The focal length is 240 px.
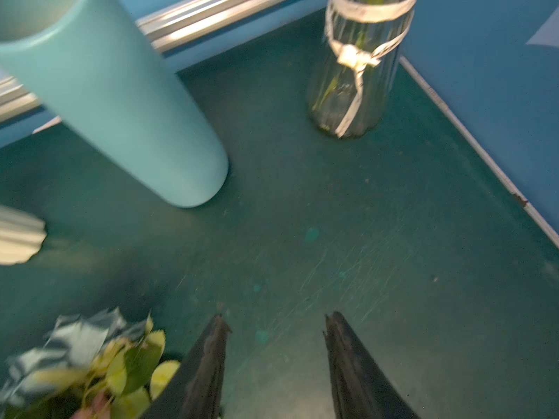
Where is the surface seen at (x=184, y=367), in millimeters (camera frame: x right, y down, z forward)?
(-28, 43, 69)

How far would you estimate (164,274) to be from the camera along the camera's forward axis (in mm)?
286

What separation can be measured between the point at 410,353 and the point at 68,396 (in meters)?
0.32

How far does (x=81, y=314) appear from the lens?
0.906ft

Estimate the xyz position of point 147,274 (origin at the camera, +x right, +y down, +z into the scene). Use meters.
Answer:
(-0.163, 0.074, 0.287)

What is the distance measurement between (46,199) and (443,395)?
0.53m

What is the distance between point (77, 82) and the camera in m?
0.13

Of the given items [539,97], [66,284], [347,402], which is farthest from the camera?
[66,284]

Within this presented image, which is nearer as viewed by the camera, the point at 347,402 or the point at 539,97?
the point at 347,402

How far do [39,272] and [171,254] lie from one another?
0.17 meters

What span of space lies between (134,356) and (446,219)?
0.37m

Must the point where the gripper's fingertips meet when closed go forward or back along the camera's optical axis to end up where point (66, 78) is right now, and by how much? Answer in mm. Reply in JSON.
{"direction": "forward", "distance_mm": 32}

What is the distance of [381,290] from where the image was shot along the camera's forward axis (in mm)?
270

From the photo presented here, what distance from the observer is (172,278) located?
28.5 centimetres

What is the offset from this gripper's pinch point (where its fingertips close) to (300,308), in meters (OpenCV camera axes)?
(0.026, 0.056, 0.171)

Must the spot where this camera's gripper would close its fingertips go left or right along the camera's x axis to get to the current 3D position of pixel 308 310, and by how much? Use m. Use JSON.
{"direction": "right", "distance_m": 0.034}

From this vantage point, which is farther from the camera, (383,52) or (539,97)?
(539,97)

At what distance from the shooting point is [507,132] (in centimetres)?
28.5

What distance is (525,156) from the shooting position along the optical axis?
0.909ft

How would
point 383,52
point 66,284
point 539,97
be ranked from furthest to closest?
1. point 66,284
2. point 539,97
3. point 383,52

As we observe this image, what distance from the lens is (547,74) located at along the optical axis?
0.777 feet

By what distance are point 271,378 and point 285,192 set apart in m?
0.19

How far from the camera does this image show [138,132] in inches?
6.89

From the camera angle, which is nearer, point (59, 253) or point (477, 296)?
point (477, 296)

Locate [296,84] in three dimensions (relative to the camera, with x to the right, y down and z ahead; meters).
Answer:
(0.025, -0.182, 0.359)

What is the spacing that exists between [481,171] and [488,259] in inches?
4.11

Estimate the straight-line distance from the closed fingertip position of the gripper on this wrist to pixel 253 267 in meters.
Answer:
0.19
